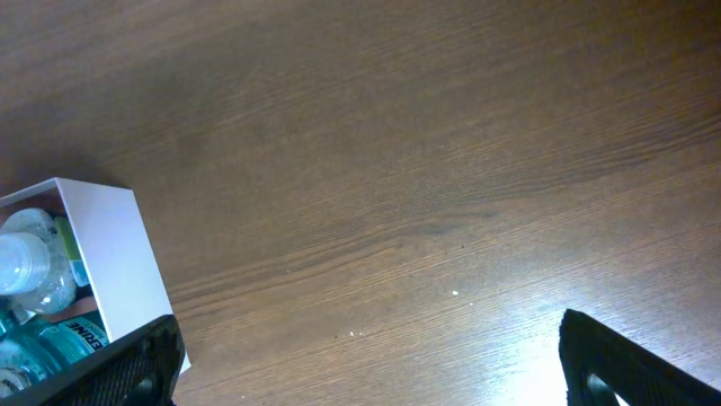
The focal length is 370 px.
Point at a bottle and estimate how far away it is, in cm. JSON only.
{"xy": [36, 272], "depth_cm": 25.6}
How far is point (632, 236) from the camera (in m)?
0.352
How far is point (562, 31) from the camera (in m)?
0.372
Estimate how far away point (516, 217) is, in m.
0.358
